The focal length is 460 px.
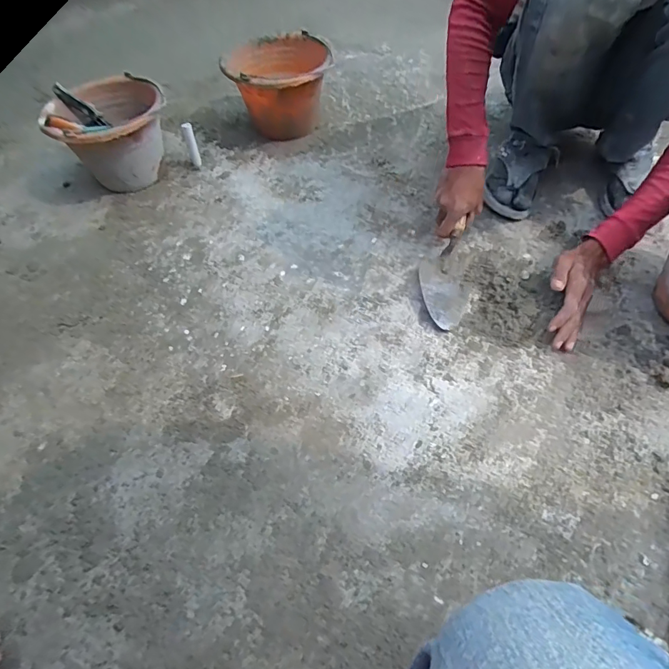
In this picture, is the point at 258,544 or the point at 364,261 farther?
the point at 364,261

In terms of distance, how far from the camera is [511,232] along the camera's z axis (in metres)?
0.913

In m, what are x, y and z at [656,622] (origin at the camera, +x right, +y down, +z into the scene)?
(0.365, 0.327, 0.522)

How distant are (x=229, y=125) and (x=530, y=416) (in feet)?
3.353

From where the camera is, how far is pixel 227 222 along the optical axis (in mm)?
1001

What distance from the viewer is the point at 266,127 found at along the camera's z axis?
1121 mm

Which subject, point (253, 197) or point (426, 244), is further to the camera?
point (253, 197)

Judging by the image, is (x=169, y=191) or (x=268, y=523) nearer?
(x=268, y=523)

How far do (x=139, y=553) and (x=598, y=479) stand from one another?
625 mm

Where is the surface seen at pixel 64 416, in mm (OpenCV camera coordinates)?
(-447, 136, 760)

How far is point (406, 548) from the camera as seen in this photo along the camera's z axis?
1.928 feet

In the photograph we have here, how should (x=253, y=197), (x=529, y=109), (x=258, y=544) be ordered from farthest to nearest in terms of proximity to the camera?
(x=253, y=197) > (x=529, y=109) > (x=258, y=544)

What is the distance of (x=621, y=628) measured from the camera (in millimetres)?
223

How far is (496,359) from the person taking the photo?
2.445 ft

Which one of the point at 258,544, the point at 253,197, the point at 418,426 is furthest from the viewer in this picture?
the point at 253,197

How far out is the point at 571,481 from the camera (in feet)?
2.042

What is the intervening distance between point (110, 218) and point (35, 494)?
617mm

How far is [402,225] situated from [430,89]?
57.0 centimetres

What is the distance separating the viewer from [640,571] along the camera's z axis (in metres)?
0.553

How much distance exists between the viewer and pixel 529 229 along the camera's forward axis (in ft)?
2.998

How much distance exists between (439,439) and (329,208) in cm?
56.7

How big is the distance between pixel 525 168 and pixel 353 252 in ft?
1.291

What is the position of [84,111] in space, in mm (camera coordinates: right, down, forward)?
(-575, -513, 1059)
